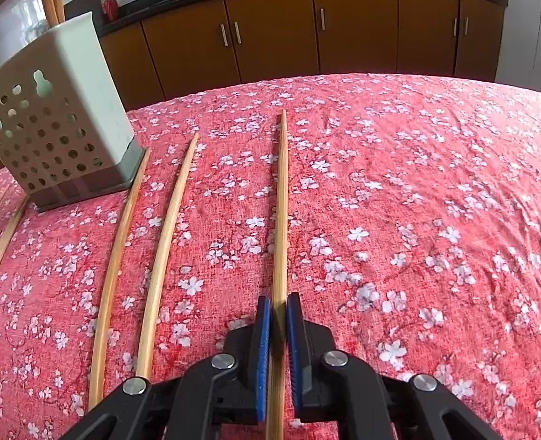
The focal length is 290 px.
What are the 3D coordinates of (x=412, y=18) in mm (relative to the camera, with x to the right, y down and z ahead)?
(683, -1003, 1033)

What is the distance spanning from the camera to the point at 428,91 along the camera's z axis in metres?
0.277

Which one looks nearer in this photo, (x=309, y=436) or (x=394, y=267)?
(x=309, y=436)

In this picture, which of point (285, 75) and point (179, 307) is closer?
point (179, 307)

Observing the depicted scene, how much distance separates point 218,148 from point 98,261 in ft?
0.428

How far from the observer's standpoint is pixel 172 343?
12.4cm

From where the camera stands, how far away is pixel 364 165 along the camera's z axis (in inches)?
7.61

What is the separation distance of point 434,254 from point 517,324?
0.204 ft

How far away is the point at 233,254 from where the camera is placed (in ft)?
0.510

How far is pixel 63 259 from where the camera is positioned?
0.565ft

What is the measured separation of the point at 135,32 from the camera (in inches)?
38.94

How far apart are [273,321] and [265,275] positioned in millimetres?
30

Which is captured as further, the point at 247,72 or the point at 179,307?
the point at 247,72

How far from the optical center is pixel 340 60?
1.220m

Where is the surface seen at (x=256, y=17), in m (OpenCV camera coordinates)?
(-0.070, -0.890, 1.034)

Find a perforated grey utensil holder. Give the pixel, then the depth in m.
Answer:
[45, 130], 0.164 m

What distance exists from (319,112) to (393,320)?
20.1 cm

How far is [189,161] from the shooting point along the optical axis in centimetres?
21.9
